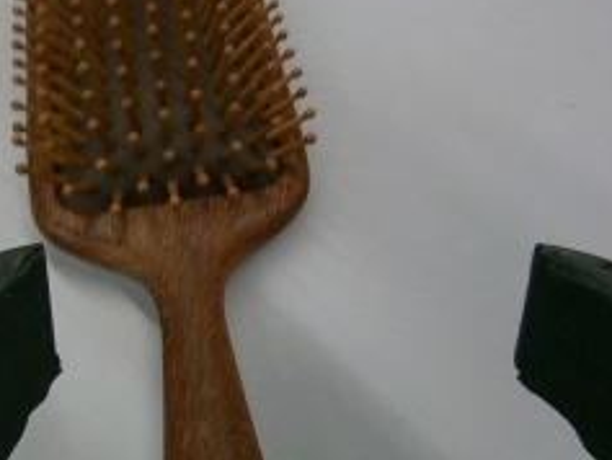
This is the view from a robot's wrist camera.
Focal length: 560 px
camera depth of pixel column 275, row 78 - 18 centimetres
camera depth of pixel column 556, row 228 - 19 centimetres
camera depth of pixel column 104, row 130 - 16 centimetres
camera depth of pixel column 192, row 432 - 13 centimetres
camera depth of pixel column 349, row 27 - 22 centimetres
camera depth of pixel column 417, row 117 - 20 centimetres
